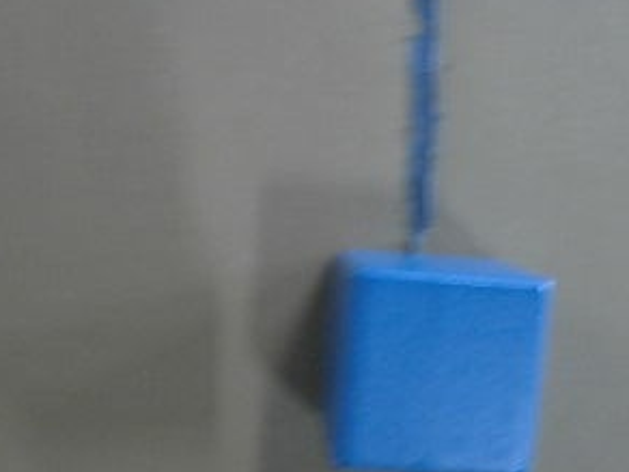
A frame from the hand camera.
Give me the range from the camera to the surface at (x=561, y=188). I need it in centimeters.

29.8cm

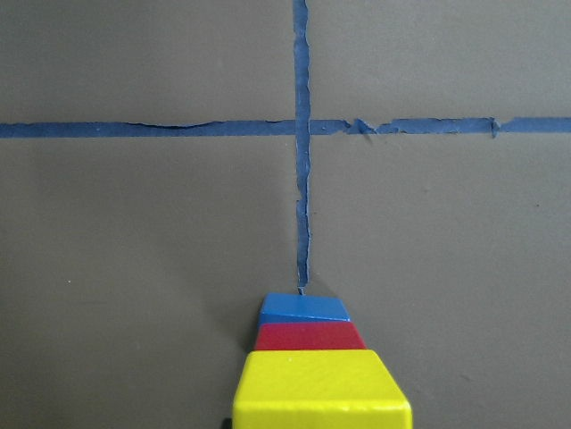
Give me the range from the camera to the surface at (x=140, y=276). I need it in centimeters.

27.7cm

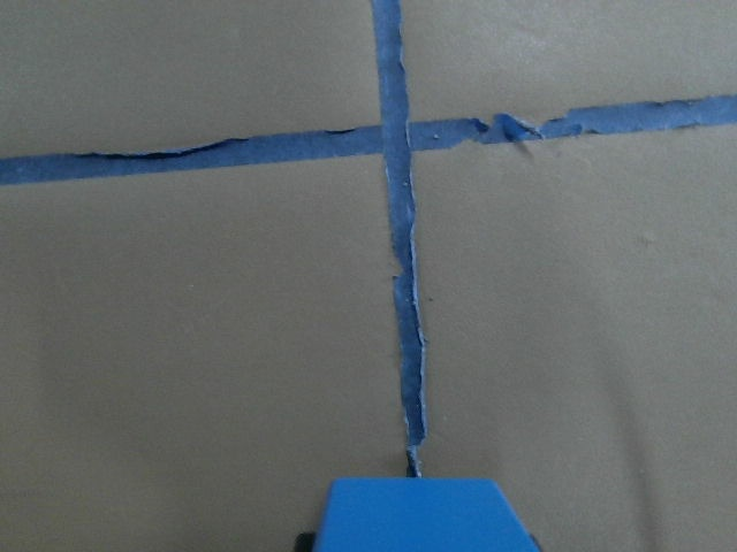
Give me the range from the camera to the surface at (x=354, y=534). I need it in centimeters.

12.1cm

